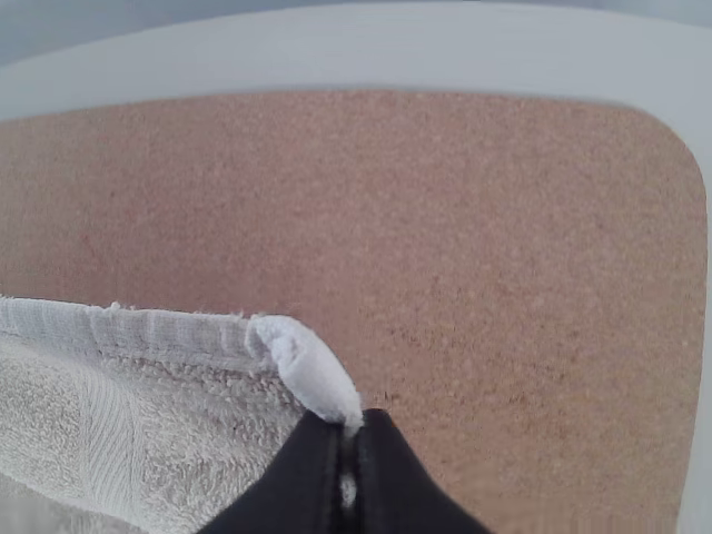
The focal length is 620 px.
> What's the distance from my viewpoint to the spot at pixel [602, 415]?
around 22 cm
> Tell me the distance from the camera to the spot at pixel [348, 221].
around 26 cm
> Which is farther out, the spot at pixel [115, 211] or the spot at pixel [313, 486]?
the spot at pixel [115, 211]
> How far is the spot at pixel [625, 381] from me, looking through this camera?
around 22 cm
> depth from camera for the spot at pixel [569, 357]
around 23 cm
> What's the camera's distance to the spot at pixel [412, 125]?
around 26 cm
